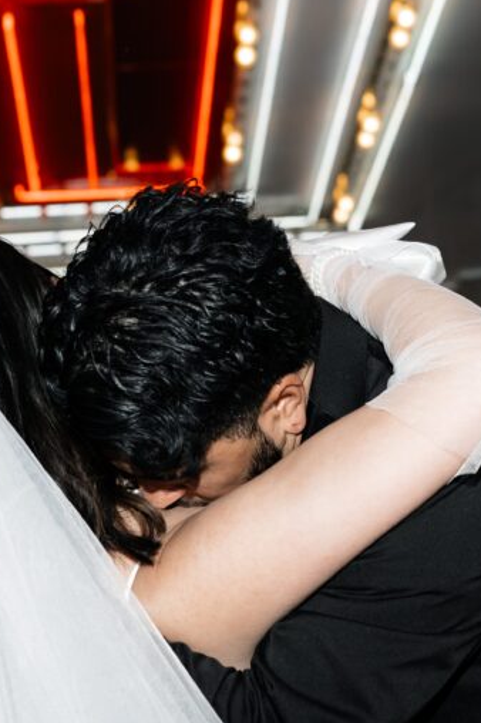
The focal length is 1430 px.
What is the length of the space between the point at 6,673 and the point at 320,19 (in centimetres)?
517

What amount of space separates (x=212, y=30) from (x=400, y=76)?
109cm

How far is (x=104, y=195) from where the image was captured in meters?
6.87

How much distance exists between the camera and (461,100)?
7234 mm

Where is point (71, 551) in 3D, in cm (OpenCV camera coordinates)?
(-19, 21, 160)

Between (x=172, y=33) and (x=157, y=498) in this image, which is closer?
(x=157, y=498)

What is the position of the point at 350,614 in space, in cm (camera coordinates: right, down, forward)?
(12, 26, 149)

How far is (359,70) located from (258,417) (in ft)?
17.1

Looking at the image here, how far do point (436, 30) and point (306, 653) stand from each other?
5394 millimetres

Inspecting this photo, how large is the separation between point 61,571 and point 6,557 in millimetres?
64

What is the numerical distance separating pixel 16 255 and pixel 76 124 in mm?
4364

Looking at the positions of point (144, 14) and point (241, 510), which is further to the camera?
point (144, 14)

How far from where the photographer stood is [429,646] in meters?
1.46

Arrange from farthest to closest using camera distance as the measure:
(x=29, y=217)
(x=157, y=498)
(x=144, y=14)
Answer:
(x=29, y=217), (x=144, y=14), (x=157, y=498)

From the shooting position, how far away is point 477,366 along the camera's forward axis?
1519 millimetres

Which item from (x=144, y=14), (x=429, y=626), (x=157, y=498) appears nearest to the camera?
(x=429, y=626)

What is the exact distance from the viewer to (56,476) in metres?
1.75

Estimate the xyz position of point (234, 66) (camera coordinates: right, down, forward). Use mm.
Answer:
(-28, -1212, 6026)

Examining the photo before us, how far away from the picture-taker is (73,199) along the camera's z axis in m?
6.81

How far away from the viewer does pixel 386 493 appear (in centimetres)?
146

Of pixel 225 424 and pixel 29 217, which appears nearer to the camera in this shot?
pixel 225 424

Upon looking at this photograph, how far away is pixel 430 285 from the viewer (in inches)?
69.1

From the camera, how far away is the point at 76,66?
568cm
